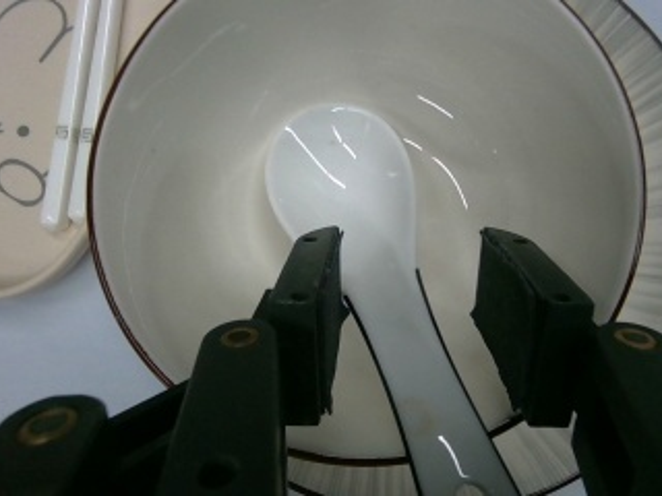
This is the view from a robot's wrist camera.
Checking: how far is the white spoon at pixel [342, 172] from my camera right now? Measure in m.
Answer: approx. 0.147 metres
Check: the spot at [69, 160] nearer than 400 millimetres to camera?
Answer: yes
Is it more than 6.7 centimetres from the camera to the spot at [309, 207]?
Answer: yes
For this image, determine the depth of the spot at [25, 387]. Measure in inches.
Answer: approx. 6.7 inches
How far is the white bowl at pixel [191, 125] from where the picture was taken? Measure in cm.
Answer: approx. 12.5 centimetres
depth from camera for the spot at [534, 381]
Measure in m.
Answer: approx. 0.075 metres
